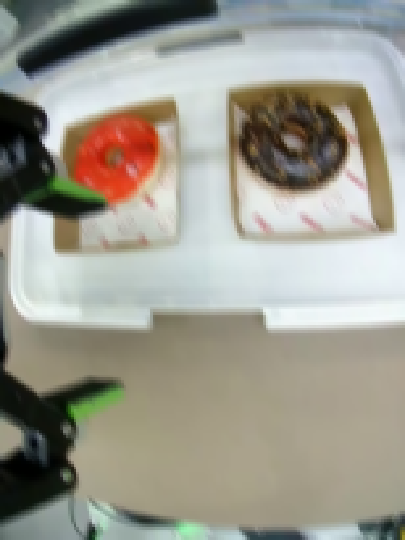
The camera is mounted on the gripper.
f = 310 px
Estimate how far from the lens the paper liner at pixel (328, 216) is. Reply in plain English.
The range from the camera to the paper liner at pixel (328, 216) is 247 millimeters.
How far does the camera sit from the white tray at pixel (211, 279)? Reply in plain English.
The white tray at pixel (211, 279) is at a depth of 270 millimeters.
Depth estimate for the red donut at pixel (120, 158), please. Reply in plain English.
The red donut at pixel (120, 158) sits 276 millimeters from the camera.
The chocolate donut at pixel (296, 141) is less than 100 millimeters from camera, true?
No.
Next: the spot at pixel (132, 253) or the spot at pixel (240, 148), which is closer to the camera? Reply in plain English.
Of the spot at pixel (132, 253) and the spot at pixel (240, 148), nearest the camera position is the spot at pixel (240, 148).
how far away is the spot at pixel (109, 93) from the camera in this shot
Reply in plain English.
The depth of the spot at pixel (109, 93) is 311 millimeters.
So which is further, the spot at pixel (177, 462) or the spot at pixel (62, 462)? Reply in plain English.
Measured from the camera, the farther of the spot at pixel (177, 462) and the spot at pixel (62, 462) is the spot at pixel (177, 462).
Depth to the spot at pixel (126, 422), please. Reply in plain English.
From the look of it, the spot at pixel (126, 422) is 290 millimeters from the camera.
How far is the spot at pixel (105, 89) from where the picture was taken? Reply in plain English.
The distance from the camera to the spot at pixel (105, 89) is 313 millimeters.
